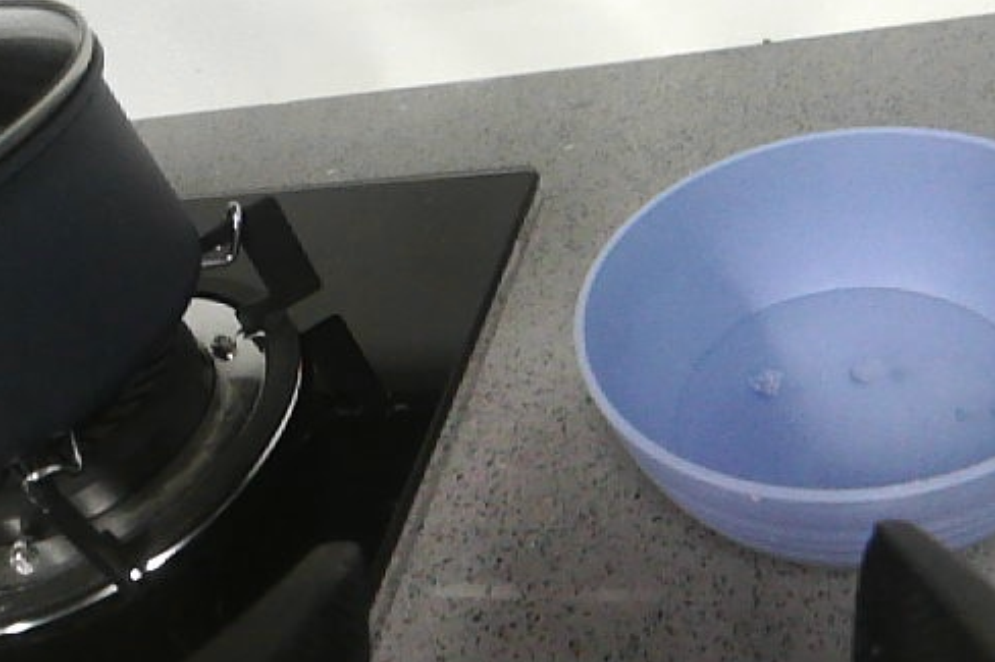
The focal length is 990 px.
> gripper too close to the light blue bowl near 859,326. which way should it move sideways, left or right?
left
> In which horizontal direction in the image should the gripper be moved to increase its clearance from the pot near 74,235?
right
